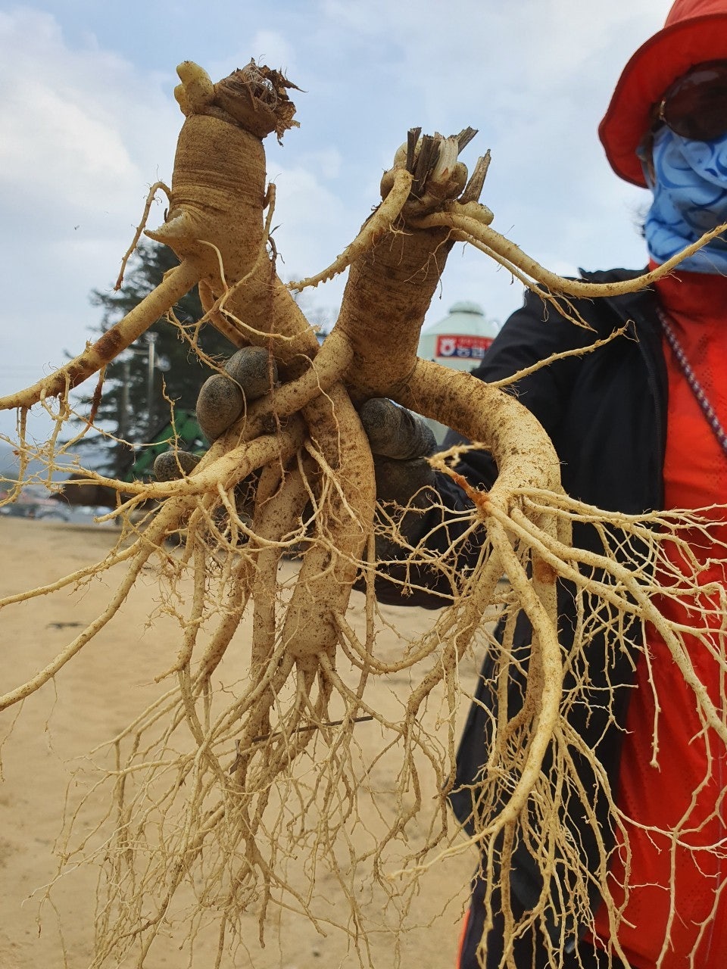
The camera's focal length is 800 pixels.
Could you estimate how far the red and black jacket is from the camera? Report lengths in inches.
30.5 inches
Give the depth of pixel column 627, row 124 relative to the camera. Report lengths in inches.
33.9 inches
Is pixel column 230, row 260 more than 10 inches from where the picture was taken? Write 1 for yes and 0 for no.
1
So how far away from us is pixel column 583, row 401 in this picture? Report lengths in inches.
31.9 inches
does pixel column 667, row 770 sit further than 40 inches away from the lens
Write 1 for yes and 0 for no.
0
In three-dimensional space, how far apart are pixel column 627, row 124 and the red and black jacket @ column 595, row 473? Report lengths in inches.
15.4 inches
